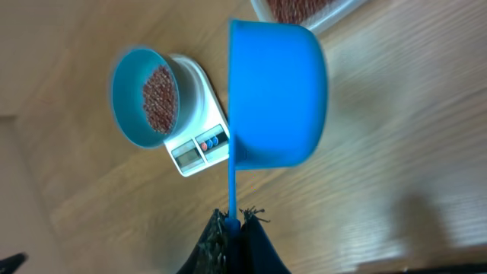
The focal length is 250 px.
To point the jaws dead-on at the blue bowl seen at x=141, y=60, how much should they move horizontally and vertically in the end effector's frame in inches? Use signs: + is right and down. (-7.1, -0.5)
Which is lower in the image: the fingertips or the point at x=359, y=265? the point at x=359, y=265
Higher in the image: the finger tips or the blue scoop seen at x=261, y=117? the blue scoop seen at x=261, y=117
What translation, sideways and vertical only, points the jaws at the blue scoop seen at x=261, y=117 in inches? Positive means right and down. (0.3, -1.5)
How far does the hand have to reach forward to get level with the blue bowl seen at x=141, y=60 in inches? 15.0
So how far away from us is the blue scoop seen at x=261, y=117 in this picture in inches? 3.8
